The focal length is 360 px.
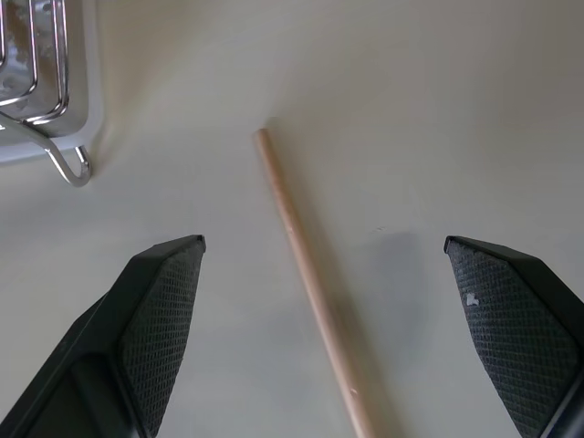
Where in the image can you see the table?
(438,110)

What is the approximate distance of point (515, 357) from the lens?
72mm

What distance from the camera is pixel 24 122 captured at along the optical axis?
4.13 inches

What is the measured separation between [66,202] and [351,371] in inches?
4.57

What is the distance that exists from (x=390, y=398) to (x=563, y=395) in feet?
0.194

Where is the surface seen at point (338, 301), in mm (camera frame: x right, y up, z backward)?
(15, -26, -118)

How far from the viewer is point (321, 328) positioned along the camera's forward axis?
116mm

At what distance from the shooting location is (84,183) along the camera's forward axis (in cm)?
13.0

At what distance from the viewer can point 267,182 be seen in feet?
0.415

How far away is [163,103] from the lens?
0.135 metres

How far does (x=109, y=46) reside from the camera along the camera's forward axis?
0.140m

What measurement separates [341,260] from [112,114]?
0.101 m

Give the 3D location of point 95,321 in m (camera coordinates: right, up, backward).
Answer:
(-0.033, -0.017, -0.061)

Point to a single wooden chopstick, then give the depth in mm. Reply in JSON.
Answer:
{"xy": [310, 283], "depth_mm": 119}

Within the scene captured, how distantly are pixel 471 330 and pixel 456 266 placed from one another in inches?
0.66

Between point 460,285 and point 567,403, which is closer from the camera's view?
point 567,403

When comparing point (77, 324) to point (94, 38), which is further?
point (94, 38)

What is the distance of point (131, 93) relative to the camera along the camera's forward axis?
136 mm

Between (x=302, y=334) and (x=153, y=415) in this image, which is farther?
(x=302, y=334)
